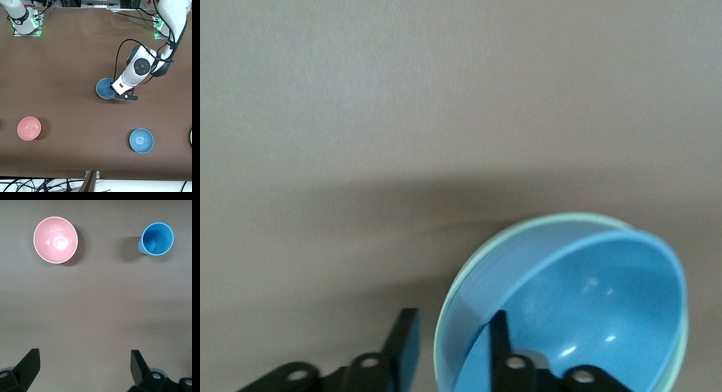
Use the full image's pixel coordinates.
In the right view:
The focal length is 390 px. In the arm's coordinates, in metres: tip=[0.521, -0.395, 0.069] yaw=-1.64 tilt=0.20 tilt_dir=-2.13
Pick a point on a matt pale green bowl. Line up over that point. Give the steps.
Matt pale green bowl: at (554, 224)
Spot straight below the gripper: (452, 330)
Error right in the image ≈ 0.070 m
Error up in the image ≈ 0.024 m
Image right, in the arm's axes = (cos(yaw), sin(yaw)) = (cos(-1.64), sin(-1.64)) = (-0.069, -0.998)
Image up, in the arm's axes = (-sin(yaw), cos(yaw)) = (0.998, -0.069)
Move = error right × image right + error up × image up = 0.070 × (-0.069, -0.998) + 0.024 × (0.998, -0.069) = (0.019, -0.072) m
Goal = tip + move = (0.521, -0.395) + (0.019, -0.072) = (0.540, -0.467) m
Distance to move = √(0.019² + (-0.072)²) = 0.074 m
Lined up already (within 0.02 m)? 0.074 ≥ 0.02, so no
